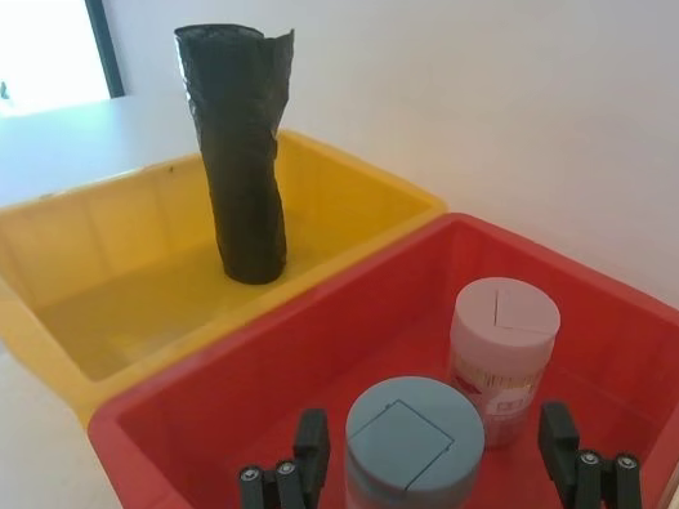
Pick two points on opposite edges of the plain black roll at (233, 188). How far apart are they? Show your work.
Real size ≈ 16.1 cm
Edge pixels: (233, 25), (233, 280)
Apparent size = 280 − 25 = 255 px
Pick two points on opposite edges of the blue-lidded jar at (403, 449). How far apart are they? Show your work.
Real size ≈ 4.6 cm
Edge pixels: (347, 449), (483, 449)
Apparent size = 483 − 347 = 136 px
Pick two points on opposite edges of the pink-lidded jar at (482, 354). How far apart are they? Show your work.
Real size ≈ 4.4 cm
Edge pixels: (450, 344), (541, 374)
Apparent size = √((541 − 450)² + (374 − 344)²) = 96 px
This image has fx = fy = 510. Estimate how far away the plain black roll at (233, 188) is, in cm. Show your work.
Distance = focal length × real size ÷ apparent size = 510 × 16.1 ÷ 255 = 32.2 cm
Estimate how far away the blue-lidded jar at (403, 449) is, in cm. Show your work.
Distance = focal length × real size ÷ apparent size = 510 × 4.6 ÷ 136 = 17.2 cm
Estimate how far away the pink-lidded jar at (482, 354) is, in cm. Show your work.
Distance = focal length × real size ÷ apparent size = 510 × 4.4 ÷ 96 = 23.4 cm
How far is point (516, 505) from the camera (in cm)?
24.8
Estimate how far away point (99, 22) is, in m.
0.622
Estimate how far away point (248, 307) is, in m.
0.238
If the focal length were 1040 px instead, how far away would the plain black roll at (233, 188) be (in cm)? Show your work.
Distance = focal length × real size ÷ apparent size = 1040 × 16.1 ÷ 255 = 65.7 cm
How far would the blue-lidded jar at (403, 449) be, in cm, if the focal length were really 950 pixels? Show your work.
Distance = focal length × real size ÷ apparent size = 950 × 4.6 ÷ 136 = 32.1 cm
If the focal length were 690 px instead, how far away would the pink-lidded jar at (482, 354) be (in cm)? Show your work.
Distance = focal length × real size ÷ apparent size = 690 × 4.4 ÷ 96 = 31.6 cm
